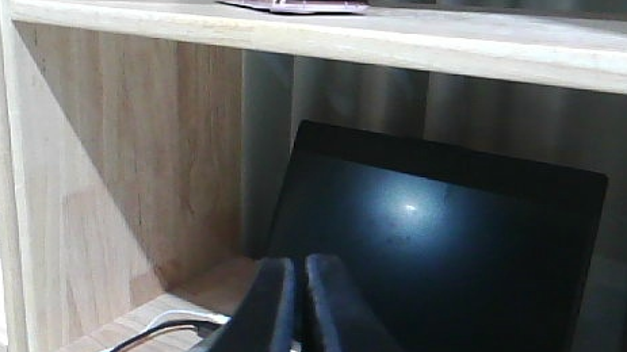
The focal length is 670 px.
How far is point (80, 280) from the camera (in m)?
0.660
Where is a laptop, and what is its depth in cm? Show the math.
Pixel: (465, 245)
Edges: (267, 247), (578, 316)
Apparent size = sqrt((578 - 267)^2 + (316 - 247)^2) = 319 px
Physical size ≈ 30.5 cm
Depth = focal length * physical size / apparent size = 670 * 30.5 / 319 = 64.1 cm
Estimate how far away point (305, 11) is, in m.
0.462
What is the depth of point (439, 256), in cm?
61.3
